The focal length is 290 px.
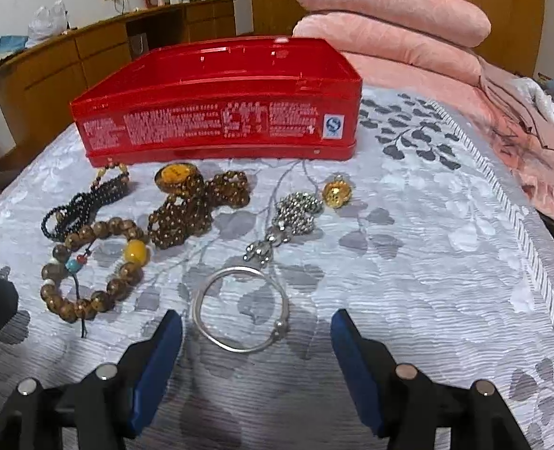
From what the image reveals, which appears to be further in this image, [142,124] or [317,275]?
[142,124]

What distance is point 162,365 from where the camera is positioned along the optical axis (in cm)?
8.1

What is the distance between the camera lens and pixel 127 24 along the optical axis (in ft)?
4.354

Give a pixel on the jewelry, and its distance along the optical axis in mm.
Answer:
(136, 252), 149 mm

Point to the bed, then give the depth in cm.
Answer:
[445, 265], 15.3 cm

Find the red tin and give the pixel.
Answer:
[218, 90]

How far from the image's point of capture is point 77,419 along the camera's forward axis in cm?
4.5

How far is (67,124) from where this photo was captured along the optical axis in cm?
120.5

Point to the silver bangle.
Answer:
[240,308]

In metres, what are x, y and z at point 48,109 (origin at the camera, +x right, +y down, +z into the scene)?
(-1.149, -0.624, 1.058)

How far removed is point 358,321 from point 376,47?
2.917 feet

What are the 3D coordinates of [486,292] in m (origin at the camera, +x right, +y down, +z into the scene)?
(0.127, 0.038, 0.138)

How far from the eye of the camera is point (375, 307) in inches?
5.34

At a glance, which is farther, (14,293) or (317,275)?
(317,275)

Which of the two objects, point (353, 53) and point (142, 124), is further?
point (353, 53)

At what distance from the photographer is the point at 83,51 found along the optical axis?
1.107 m

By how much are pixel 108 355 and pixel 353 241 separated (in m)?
0.147

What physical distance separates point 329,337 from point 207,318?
58 mm

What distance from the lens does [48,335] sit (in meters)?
0.115

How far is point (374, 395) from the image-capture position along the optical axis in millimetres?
62

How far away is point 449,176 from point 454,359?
0.536 feet
